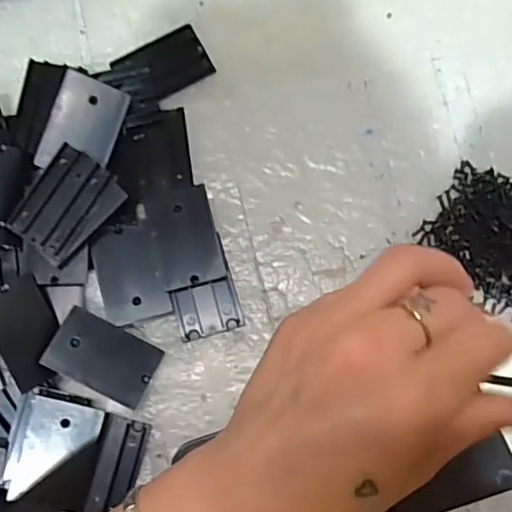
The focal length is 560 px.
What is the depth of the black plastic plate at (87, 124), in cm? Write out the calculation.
Edges: (77, 71), (40, 169)
Physical size ≈ 5.8 cm
Apparent size = √((77 − 40)² + (169 − 71)²) = 105 px
Depth = focal length × physical size ÷ apparent size = 560 × 5.8 ÷ 105 = 30.9 cm
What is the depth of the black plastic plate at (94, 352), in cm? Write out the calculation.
Edges: (55, 333), (150, 383)
Physical size ≈ 5.8 cm
Apparent size = √((150 − 55)² + (383 − 333)²) = 107 px
Depth = focal length × physical size ÷ apparent size = 560 × 5.8 ÷ 107 = 30.4 cm
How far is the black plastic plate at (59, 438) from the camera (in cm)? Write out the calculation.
Edges: (46, 388), (8, 501)
Physical size ≈ 6.2 cm
Apparent size = √((46 − 8)² + (501 − 388)²) = 119 px
Depth = focal length × physical size ÷ apparent size = 560 × 6.2 ÷ 119 = 29.2 cm
